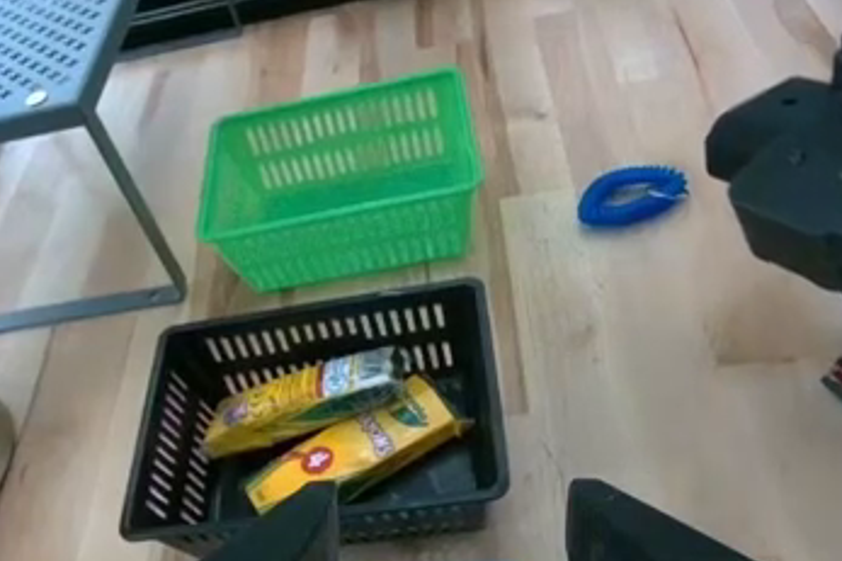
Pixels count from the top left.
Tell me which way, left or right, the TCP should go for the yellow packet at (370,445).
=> left
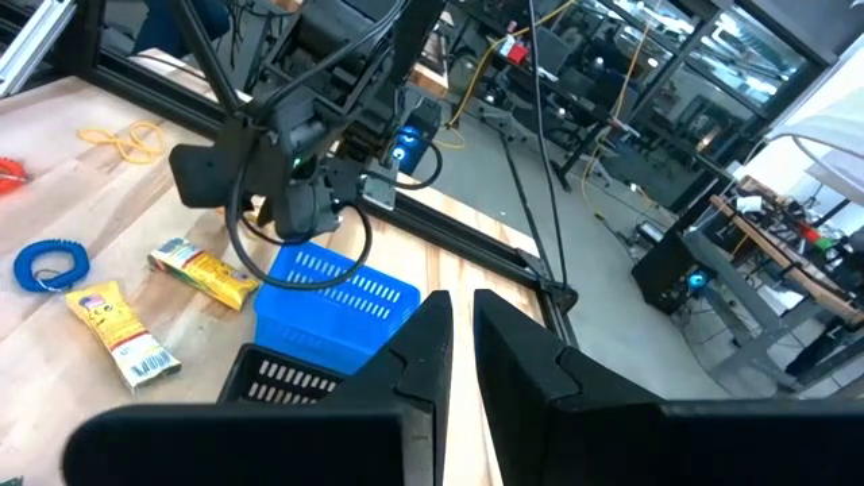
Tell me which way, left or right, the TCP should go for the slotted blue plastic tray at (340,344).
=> left
